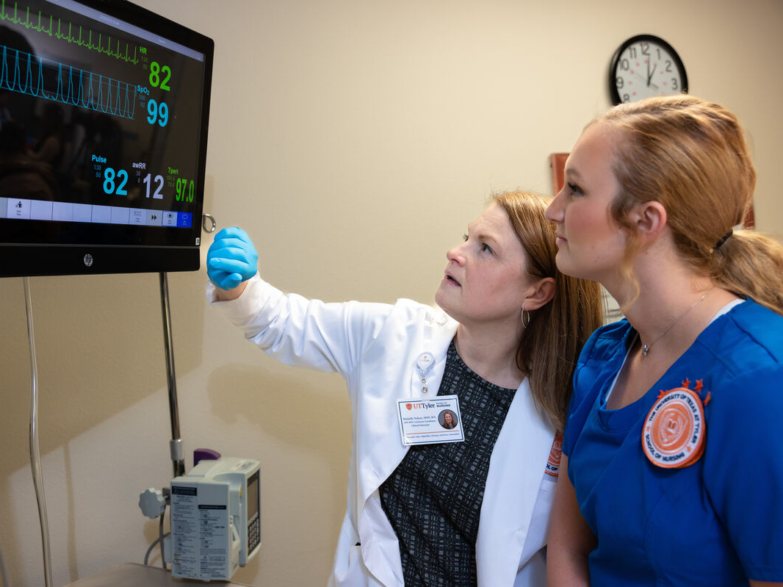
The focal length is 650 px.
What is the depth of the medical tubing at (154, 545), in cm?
159.1
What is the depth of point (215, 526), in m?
1.43
